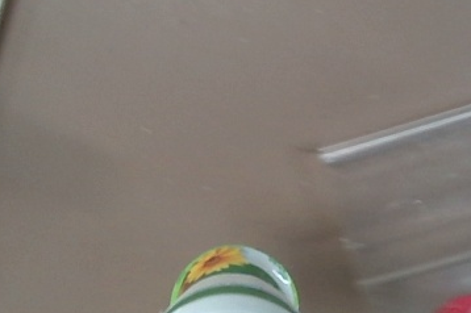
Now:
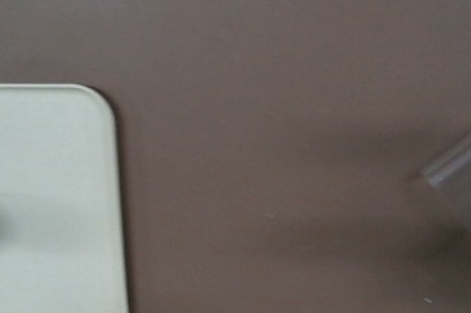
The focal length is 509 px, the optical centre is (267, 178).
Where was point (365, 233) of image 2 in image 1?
[237, 188]
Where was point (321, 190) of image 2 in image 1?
[209, 123]
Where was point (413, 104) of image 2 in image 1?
[336, 71]
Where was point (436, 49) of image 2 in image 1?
[380, 23]
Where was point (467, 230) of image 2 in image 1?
[342, 227]
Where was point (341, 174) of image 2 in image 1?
[236, 115]
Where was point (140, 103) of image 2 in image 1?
out of view
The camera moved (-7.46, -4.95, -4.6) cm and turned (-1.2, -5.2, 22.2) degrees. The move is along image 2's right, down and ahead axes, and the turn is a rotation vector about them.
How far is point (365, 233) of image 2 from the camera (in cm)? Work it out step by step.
In image 1: (237, 188)
Lens distortion: small
Corrected for the turn = (237, 188) rotated by (1.2, 5.2, -22.2) degrees = (286, 179)
Parallax in x = 286 - 365 = -79 px
Pixels from centre = 286 - 267 = 19 px
Depth = (focal length * move right - pixels from centre * move ahead) / parallax = (509 * (-7.46) - 19 * (-4.6)) / (-79) = (-3797.14 - (-87.4)) / (-79) = -3709.74 / (-79) = 47.0 cm
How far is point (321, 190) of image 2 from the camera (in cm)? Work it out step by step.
In image 1: (209, 123)
Lens distortion: small
Corrected for the turn = (209, 123) rotated by (1.2, 5.2, -22.2) degrees = (236, 130)
Parallax in x = 236 - 321 = -85 px
Pixels from centre = 236 - 267 = -31 px
Depth = (focal length * move right - pixels from centre * move ahead) / parallax = (509 * (-7.46) - (-31) * (-4.6)) / (-85) = (-3797.14 - 142.6) / (-85) = -3939.74 / (-85) = 46.3 cm
